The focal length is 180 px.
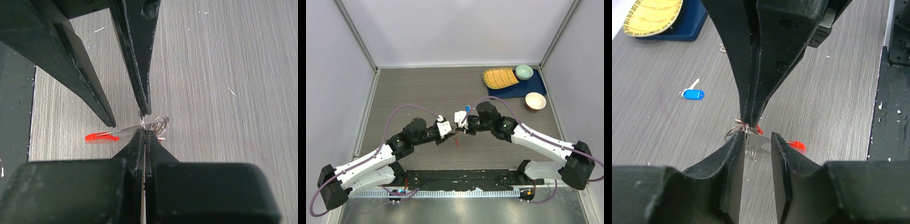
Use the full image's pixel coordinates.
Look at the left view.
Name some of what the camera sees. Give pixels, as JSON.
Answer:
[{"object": "shiny metal keyring", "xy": [160, 122]}]

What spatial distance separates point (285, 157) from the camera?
384 mm

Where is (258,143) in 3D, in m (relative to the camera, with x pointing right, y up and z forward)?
(0.226, -0.066, 0.375)

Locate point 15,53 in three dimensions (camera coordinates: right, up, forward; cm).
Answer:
(-22.0, 9.5, 29.5)

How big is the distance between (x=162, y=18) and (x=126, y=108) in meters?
0.207

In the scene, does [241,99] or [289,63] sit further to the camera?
[289,63]

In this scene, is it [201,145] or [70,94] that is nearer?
[70,94]

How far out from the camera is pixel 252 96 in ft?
1.293

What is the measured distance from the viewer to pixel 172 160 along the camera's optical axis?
85 millimetres

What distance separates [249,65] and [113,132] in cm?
33.4

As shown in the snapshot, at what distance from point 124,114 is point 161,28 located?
0.634 ft

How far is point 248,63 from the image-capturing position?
1.343 feet

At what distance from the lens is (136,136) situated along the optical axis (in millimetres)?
123

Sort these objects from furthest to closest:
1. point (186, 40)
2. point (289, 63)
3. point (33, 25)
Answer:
point (289, 63) > point (186, 40) > point (33, 25)

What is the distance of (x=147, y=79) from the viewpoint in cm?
11.0

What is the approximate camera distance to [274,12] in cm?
46.0

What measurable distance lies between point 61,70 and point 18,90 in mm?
262

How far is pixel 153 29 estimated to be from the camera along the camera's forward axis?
85 millimetres
